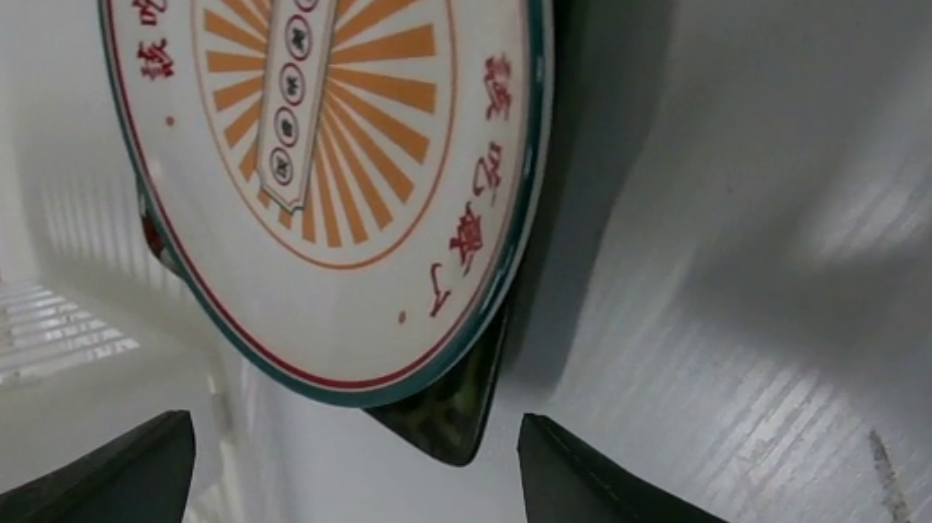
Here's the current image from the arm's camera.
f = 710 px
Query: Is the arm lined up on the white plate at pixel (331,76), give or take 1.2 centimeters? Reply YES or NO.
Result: NO
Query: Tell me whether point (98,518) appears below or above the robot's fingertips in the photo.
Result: In the photo, point (98,518) is below the robot's fingertips.
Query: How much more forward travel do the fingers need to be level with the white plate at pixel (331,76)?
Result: Estimated 10.5 centimeters.
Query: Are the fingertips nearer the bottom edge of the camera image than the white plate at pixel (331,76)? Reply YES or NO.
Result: YES.
